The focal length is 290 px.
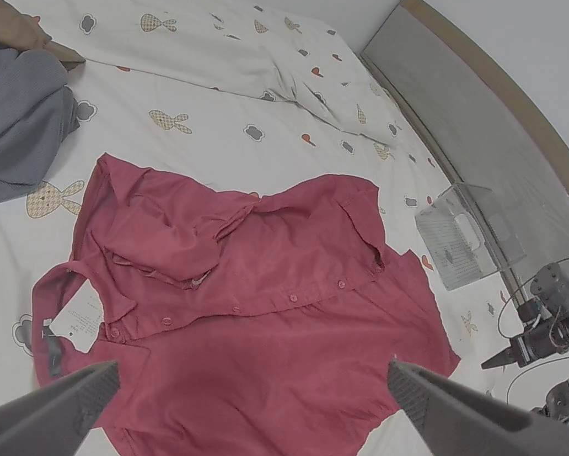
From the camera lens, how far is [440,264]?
0.673 metres

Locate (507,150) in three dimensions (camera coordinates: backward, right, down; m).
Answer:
(-0.863, 0.794, -0.266)

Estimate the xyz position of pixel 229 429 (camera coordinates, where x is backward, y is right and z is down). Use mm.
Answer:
(-263, -53, 215)

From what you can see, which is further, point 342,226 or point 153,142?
point 342,226

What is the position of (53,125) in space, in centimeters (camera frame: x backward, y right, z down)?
(-28.5, -29.4, -13.5)

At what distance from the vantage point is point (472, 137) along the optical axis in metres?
0.967

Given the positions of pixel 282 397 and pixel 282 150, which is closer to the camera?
pixel 282 397

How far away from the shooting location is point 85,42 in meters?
0.456

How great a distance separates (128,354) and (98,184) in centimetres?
21.2

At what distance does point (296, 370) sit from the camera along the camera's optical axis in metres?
0.355

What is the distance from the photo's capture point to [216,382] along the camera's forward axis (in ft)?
0.948

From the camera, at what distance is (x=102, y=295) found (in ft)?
0.817

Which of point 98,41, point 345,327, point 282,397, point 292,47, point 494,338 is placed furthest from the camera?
point 292,47

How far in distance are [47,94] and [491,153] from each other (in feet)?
4.070

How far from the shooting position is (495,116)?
2.891 feet

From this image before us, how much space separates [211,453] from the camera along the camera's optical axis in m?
0.241

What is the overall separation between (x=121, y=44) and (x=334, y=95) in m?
0.540

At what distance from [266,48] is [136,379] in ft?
2.302

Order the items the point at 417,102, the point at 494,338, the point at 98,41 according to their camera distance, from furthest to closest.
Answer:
the point at 417,102, the point at 494,338, the point at 98,41

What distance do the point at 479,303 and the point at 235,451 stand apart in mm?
753

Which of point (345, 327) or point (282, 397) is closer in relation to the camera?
point (282, 397)

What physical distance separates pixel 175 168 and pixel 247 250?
0.176 meters

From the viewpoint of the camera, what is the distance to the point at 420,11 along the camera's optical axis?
1.051m
